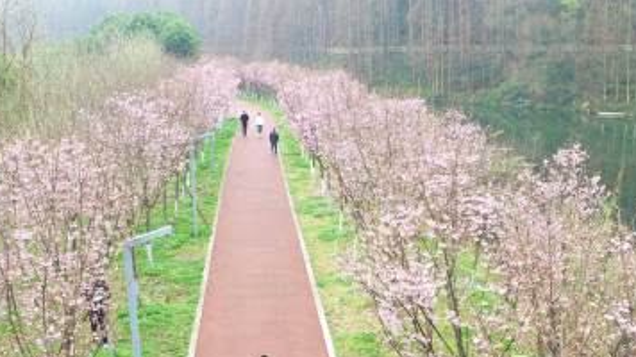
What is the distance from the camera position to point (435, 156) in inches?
664

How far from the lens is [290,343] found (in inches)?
674

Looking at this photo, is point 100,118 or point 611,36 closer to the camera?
point 100,118

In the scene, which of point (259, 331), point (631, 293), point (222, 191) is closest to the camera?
point (631, 293)

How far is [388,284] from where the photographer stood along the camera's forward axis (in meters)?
11.9

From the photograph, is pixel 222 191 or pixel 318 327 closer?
pixel 318 327

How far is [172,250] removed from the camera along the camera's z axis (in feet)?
82.9

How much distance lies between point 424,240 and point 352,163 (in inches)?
370

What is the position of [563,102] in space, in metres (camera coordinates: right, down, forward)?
(24.98, -7.71, 77.70)

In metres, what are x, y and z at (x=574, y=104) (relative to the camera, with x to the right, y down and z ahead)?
(25.47, -7.36, 75.80)

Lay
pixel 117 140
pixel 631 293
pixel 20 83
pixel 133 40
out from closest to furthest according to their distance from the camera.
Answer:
pixel 631 293, pixel 117 140, pixel 20 83, pixel 133 40

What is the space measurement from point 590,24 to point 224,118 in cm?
3976

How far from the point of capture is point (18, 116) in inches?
929

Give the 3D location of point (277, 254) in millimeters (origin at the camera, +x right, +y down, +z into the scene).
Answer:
(-1235, 2401, 24417)

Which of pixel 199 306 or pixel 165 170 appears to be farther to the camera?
pixel 165 170

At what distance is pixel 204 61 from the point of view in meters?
77.2

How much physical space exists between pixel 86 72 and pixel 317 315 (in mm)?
18478

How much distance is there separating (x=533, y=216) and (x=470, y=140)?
12.0 meters

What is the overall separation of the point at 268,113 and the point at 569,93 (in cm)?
3051

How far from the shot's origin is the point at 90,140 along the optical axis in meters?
22.6

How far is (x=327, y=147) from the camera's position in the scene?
28248mm

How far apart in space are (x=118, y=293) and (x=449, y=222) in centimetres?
920

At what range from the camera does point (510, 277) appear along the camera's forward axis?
1099cm
